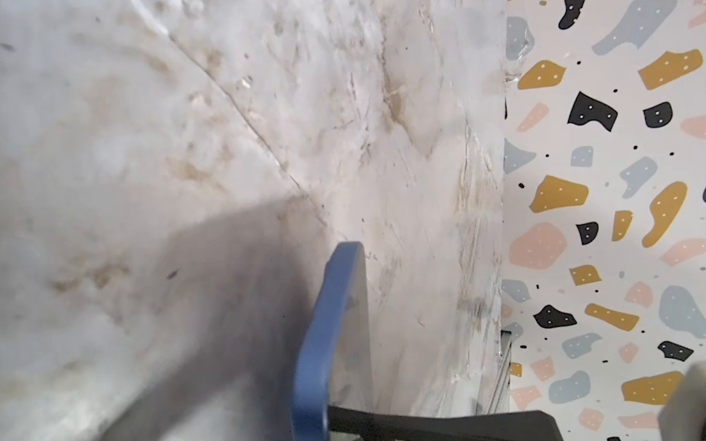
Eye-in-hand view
<question>The spot at pixel (324, 340) is less than 2 inches from camera, true? Return a boolean.</question>
<answer>false</answer>
<question>Where along the depth axis is the spot at pixel (509, 114), counting from the camera?</question>
<answer>Depth: 19.9 inches.</answer>
<question>Is it the case that the spot at pixel (557, 391) lies farther from the camera than the spot at pixel (248, 161)? Return a boolean.</question>
<answer>true</answer>
<question>Give the 3D distance separating the spot at pixel (509, 114) and the spot at pixel (322, 415).</question>
<answer>Roughly 18.7 inches in a straight line.</answer>
<question>Need depth of the spot at pixel (322, 415) from the camera.</question>
<answer>Roughly 3.6 inches from the viewpoint.</answer>
<question>which one closer to camera, the spot at pixel (696, 382) or the spot at pixel (139, 94)?</question>
<answer>The nearer one is the spot at pixel (139, 94).</answer>
